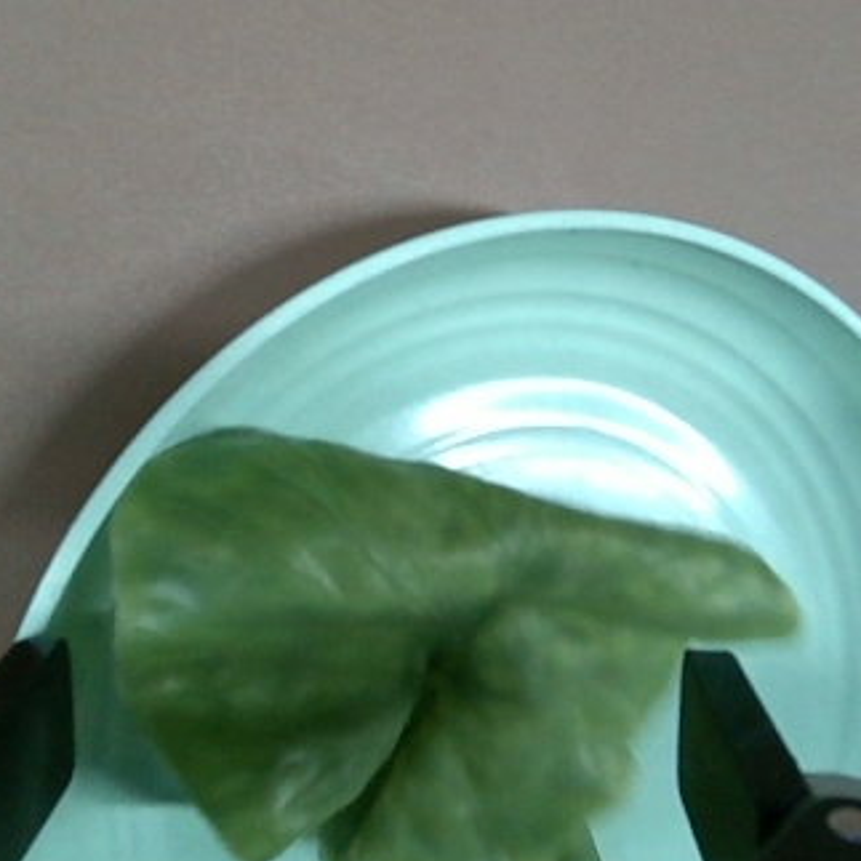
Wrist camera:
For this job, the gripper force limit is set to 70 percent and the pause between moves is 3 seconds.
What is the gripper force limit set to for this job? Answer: 70 percent
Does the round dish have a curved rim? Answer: Yes, it does.
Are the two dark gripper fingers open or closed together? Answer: The two gripper fingers are open, with a gap between them.
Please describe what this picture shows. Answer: The picture shows a green leafy item over a mint-green round dish on a brownish-grey surface, with two dark gripper fingers at the lower edges.
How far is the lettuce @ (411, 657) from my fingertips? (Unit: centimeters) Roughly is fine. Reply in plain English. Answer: That's about 1 cm.
